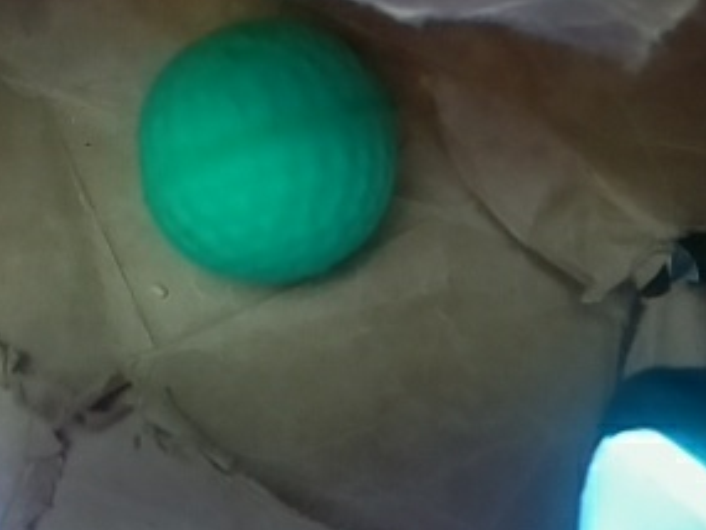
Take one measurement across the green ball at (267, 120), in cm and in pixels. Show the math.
Physical span ≈ 4.0 cm
Edges: (267, 21), (267, 286)
Span in the image = 286 - 21 = 265 px
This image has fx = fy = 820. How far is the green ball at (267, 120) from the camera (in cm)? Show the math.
Distance from the camera = focal length * physical span / span in the image = 820 * 4.0 / 265 = 12.4 cm
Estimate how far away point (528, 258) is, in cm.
13.8
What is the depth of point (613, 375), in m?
0.13
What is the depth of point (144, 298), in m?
0.13
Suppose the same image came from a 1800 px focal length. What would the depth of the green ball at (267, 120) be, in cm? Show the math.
Distance from the camera = focal length * physical span / span in the image = 1800 * 4.0 / 265 = 27.2 cm
